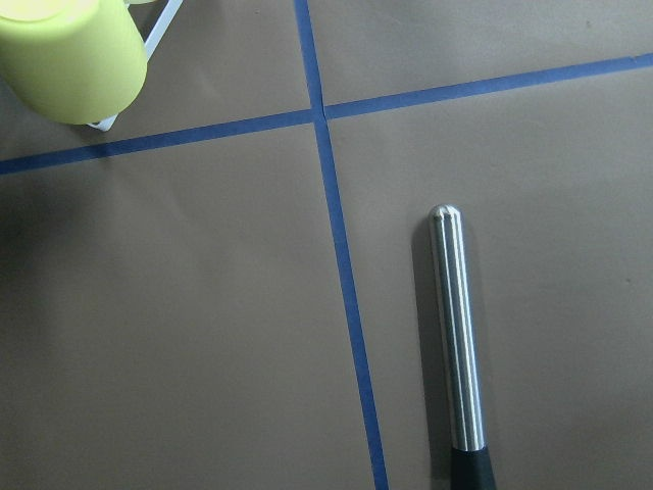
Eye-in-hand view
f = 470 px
Seen from the camera, the spot at (302, 280) lies at a depth of 34.7 cm.
Seen from the camera, the spot at (272, 360) lies at a depth of 34.9 cm.
Seen from the camera, the spot at (479, 29) lies at a depth of 34.3 cm.
